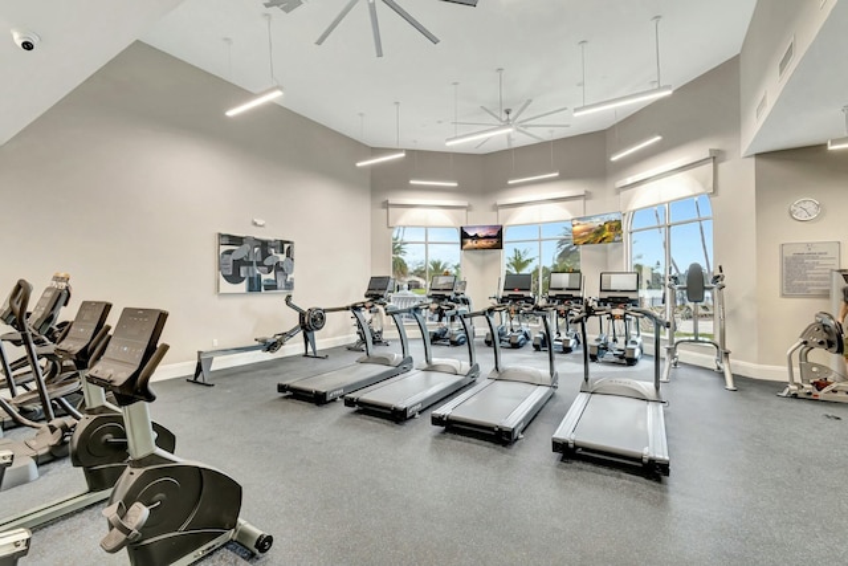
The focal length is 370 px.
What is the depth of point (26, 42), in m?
2.639
